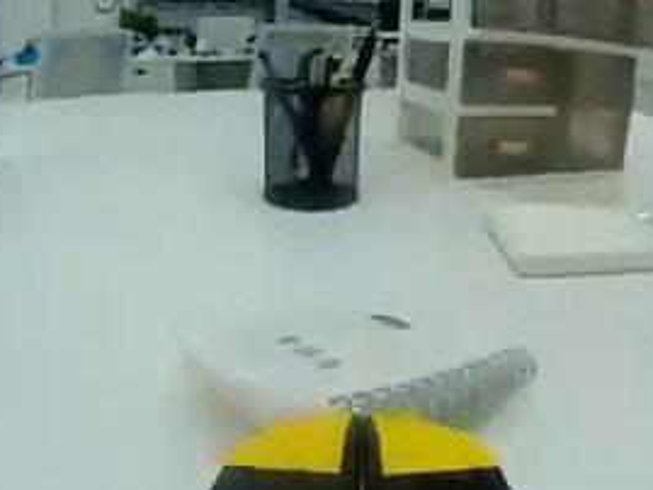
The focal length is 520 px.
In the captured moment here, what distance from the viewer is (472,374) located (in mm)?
165

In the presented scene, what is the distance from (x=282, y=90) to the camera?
37.1 cm

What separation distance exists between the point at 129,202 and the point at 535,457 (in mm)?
358

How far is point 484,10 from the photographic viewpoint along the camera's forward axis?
39.5 centimetres

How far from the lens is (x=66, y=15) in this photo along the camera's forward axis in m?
4.392

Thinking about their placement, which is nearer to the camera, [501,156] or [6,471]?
[6,471]

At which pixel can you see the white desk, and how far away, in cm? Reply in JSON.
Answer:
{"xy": [13, 331], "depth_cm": 22.8}

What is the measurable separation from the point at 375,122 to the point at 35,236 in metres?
0.529

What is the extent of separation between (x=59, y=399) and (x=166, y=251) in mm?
152

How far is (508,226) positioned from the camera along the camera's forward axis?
1.088 feet

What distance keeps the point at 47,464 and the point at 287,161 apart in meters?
0.291

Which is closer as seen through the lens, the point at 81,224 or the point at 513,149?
the point at 81,224

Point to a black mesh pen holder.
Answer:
(311, 144)

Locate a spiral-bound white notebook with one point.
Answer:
(348, 360)

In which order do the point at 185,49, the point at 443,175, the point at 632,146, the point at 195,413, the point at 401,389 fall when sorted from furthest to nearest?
the point at 185,49, the point at 632,146, the point at 443,175, the point at 195,413, the point at 401,389

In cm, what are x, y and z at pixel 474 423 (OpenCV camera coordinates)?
(5.5, 7.0, 18.2)

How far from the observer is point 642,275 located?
0.287 metres

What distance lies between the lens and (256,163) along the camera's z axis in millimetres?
523

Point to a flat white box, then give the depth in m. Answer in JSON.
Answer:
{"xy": [588, 238], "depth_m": 0.307}

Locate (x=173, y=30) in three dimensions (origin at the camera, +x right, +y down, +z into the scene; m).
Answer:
(-1.549, -2.065, 4.572)

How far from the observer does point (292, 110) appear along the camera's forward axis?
0.376m
